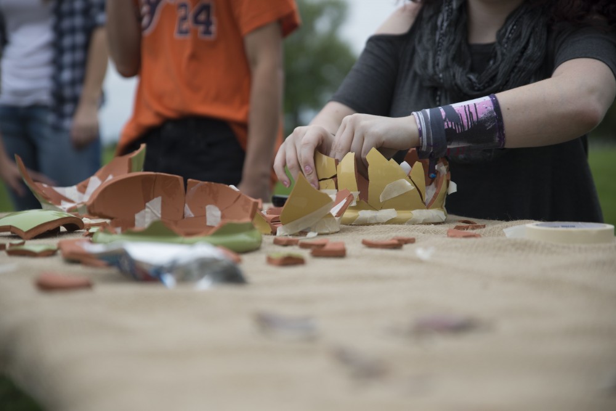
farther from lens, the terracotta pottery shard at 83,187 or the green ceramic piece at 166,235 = terracotta pottery shard
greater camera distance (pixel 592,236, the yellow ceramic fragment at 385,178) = yellow ceramic fragment at 385,178
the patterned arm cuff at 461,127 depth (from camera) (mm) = 1058
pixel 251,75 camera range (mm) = 1578
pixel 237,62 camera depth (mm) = 1559
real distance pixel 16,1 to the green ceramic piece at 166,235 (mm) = 1065
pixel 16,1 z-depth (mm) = 1752
